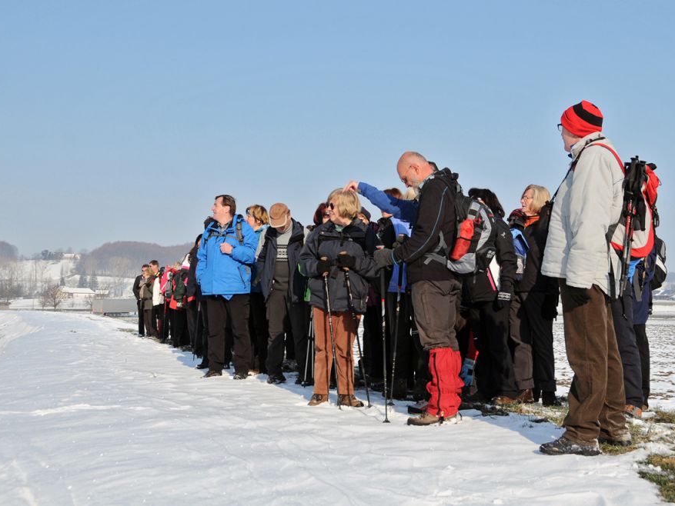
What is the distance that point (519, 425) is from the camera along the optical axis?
18.4 feet

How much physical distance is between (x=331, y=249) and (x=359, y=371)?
3468 millimetres

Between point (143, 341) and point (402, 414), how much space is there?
1324 cm

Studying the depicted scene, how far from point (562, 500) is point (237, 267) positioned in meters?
6.00

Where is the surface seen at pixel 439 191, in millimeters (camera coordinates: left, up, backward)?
(-842, 503, -5709)

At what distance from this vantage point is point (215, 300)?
30.1 feet

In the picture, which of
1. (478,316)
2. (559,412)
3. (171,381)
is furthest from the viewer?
(171,381)

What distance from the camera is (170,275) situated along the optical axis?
16869 mm

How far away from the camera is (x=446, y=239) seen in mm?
5778

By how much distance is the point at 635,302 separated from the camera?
6550 mm

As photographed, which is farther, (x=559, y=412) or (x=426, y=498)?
(x=559, y=412)

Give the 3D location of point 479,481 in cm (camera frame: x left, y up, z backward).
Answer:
(-81, -131, -397)

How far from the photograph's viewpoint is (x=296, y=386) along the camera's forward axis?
8.53 m

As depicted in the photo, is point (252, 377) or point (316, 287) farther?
point (252, 377)

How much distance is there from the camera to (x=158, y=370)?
10328mm

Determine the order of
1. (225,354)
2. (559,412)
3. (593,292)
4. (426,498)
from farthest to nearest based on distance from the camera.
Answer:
(225,354)
(559,412)
(593,292)
(426,498)

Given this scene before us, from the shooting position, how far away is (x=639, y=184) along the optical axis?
4.68 m

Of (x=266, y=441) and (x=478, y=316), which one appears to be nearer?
(x=266, y=441)

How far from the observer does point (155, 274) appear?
67.3ft

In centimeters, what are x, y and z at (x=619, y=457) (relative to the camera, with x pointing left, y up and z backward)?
(-180, -130, -441)

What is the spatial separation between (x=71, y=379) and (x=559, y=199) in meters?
6.63

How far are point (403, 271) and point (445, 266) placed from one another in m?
1.57

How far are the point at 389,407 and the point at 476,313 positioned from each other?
5.00 feet
